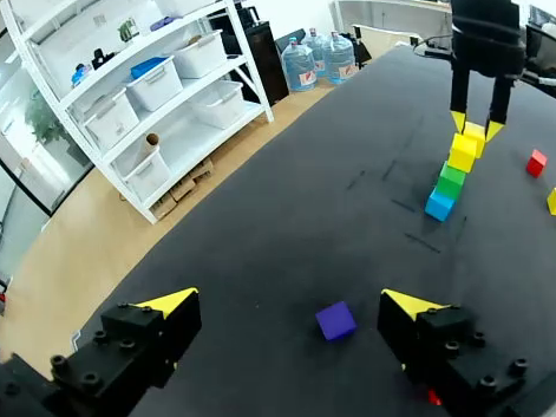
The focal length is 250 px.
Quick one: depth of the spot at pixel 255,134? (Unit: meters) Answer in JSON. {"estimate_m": 1.772}
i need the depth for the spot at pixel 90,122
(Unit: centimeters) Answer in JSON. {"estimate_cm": 93.2}
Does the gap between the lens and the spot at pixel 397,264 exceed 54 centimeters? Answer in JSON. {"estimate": false}
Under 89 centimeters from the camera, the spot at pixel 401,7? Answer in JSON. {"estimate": false}
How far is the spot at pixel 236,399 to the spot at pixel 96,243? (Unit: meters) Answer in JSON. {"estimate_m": 1.954}
